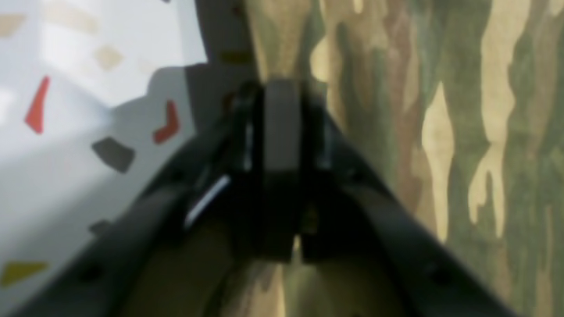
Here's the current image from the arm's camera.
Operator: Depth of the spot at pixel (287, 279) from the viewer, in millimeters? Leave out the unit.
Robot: 124
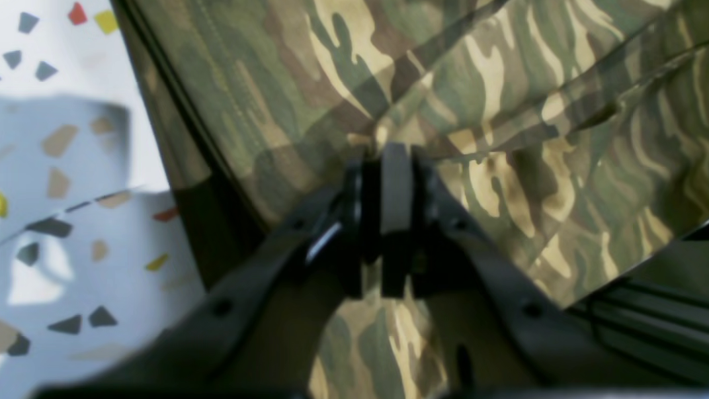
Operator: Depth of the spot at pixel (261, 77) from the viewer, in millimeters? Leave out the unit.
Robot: 157
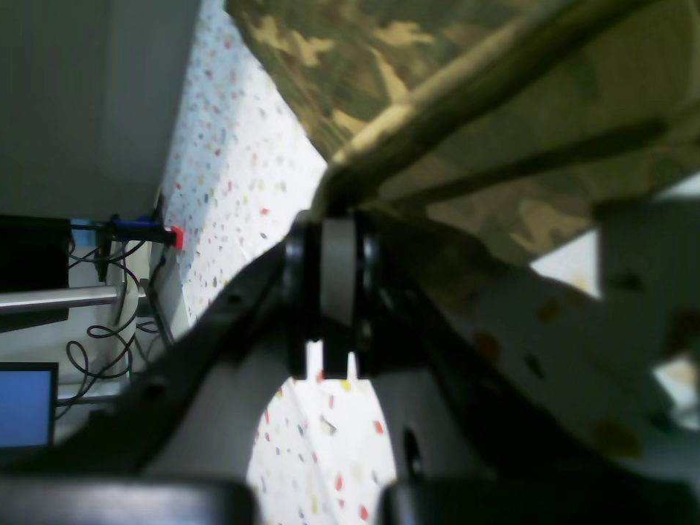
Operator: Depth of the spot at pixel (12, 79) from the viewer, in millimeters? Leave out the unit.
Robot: 480
